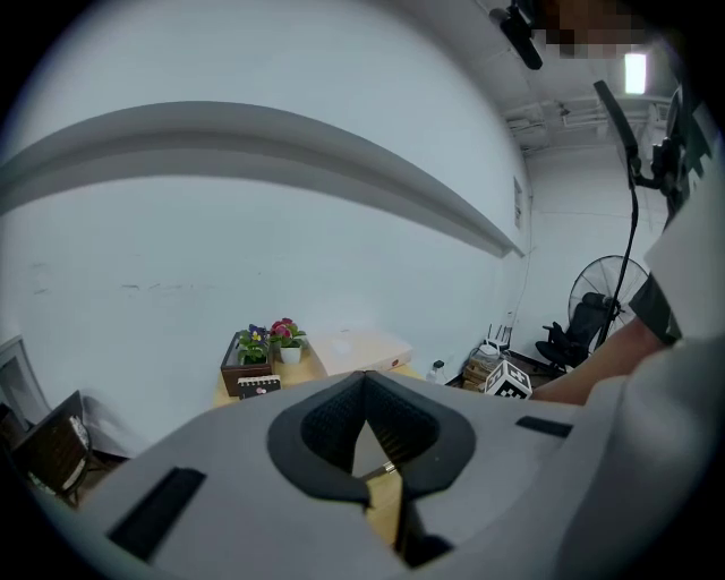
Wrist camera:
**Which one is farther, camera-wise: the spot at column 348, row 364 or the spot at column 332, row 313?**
the spot at column 332, row 313

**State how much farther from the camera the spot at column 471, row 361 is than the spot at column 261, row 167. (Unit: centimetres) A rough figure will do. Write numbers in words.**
one hundred two centimetres

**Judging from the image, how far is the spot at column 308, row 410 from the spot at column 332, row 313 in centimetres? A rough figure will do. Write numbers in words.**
sixty-one centimetres

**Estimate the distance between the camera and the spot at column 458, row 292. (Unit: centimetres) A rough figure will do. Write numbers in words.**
one hundred fifteen centimetres

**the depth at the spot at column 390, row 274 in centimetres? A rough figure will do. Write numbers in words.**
seventy-eight centimetres

